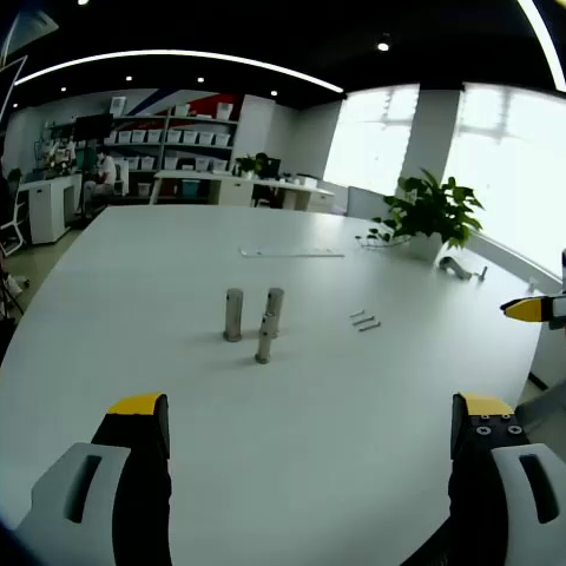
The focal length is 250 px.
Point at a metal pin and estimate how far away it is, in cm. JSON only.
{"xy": [235, 297], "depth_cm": 25.6}
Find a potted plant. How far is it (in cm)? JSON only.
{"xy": [432, 212], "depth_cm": 82.8}
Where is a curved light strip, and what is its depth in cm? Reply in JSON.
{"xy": [303, 77], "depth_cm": 366.6}
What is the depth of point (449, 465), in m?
0.19
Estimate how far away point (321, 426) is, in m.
0.20
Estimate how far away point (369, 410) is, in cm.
23.4
